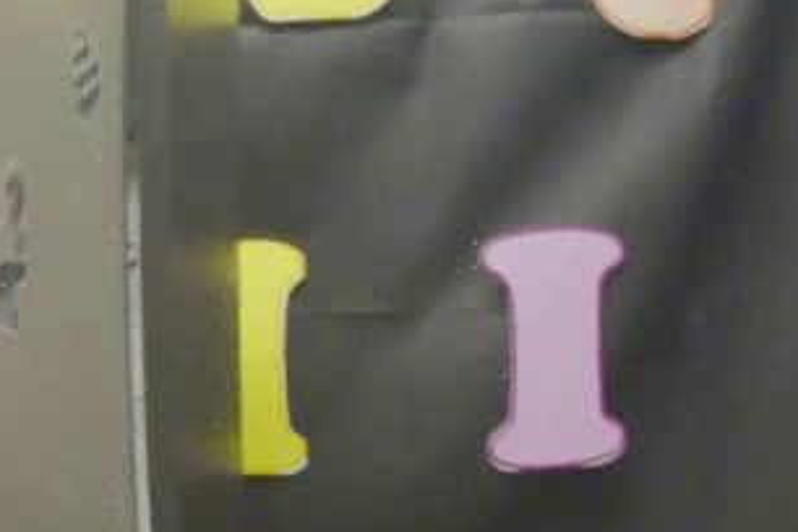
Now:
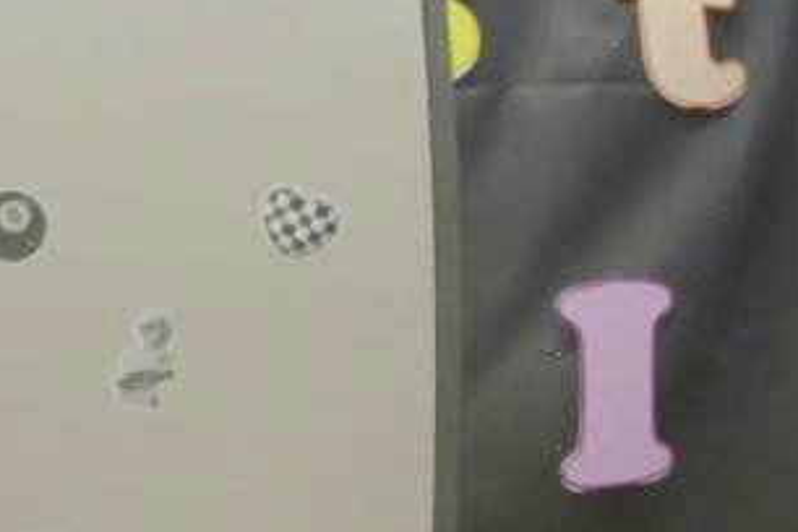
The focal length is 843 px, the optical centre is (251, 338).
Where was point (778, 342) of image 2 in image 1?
[757, 305]
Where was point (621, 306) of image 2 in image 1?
[559, 258]
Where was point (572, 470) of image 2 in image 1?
[501, 447]
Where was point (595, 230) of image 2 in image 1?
[532, 174]
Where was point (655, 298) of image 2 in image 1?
[601, 250]
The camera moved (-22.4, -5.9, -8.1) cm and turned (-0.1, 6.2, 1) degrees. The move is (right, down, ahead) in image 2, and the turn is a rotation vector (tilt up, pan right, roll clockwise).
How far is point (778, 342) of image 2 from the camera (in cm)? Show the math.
Match in image 1: (757, 305)
Lens distortion: too large to triangulate
Depth by eye ≈ 95.7 cm
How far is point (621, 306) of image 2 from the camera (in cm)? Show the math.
Match in image 1: (559, 258)
Lens distortion: too large to triangulate
Depth by eye ≈ 99.0 cm
